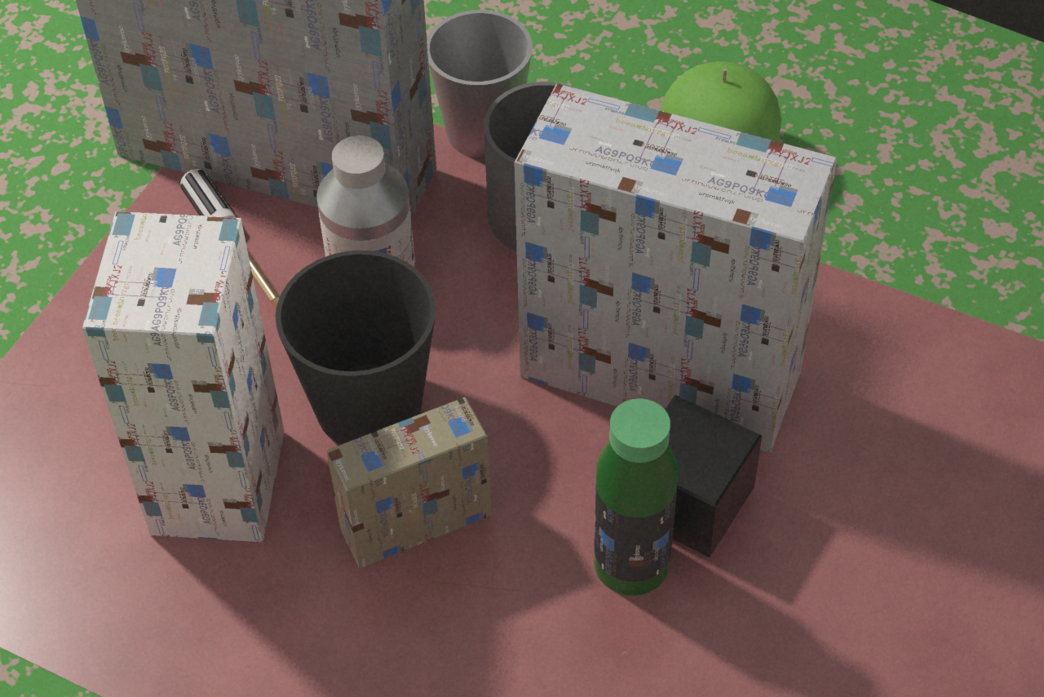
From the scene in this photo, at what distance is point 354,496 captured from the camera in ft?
3.221

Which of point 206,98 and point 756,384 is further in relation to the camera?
point 206,98

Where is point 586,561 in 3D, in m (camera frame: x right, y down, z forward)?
(0.036, 0.119, 1.038)

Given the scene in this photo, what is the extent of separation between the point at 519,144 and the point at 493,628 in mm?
331

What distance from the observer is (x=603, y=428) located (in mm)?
1093

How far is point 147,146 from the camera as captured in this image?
1213mm

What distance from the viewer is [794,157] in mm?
966

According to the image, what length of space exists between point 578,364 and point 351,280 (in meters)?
0.140

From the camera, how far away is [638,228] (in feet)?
3.186

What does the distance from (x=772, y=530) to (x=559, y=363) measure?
15.7cm

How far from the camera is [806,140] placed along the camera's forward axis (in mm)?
1231

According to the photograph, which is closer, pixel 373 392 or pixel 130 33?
pixel 373 392

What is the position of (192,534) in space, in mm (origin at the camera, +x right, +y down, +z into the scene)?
(-185, 104, 1048)

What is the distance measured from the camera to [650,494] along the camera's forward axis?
94.8cm

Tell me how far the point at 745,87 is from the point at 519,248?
227mm

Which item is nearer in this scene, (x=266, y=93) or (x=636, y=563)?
(x=636, y=563)

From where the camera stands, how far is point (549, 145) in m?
0.974
